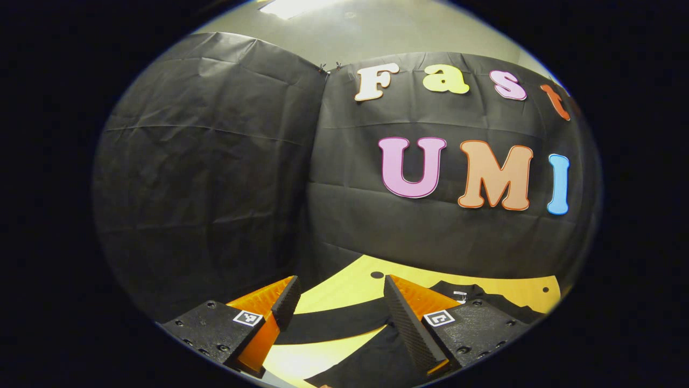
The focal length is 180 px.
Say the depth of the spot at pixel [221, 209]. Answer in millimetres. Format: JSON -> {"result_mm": 533}
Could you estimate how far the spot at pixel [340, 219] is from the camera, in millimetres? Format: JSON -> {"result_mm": 889}
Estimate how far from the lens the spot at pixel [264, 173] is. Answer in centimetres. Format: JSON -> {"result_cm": 72}
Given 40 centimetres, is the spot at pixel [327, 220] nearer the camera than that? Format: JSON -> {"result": false}
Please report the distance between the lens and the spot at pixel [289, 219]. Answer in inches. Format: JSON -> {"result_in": 34}
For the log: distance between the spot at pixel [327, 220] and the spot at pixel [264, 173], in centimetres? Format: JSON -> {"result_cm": 44}
